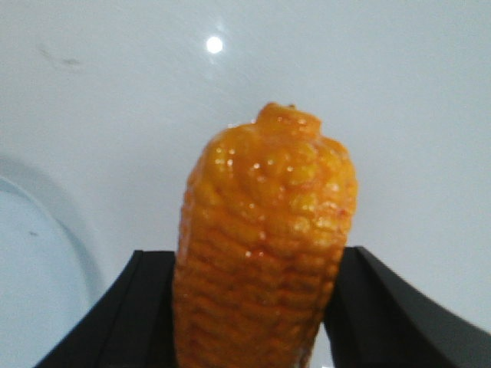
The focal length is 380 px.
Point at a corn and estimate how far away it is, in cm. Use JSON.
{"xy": [268, 207], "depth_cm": 8.6}
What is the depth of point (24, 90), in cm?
25.6
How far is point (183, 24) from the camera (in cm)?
25.2
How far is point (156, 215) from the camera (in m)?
0.24
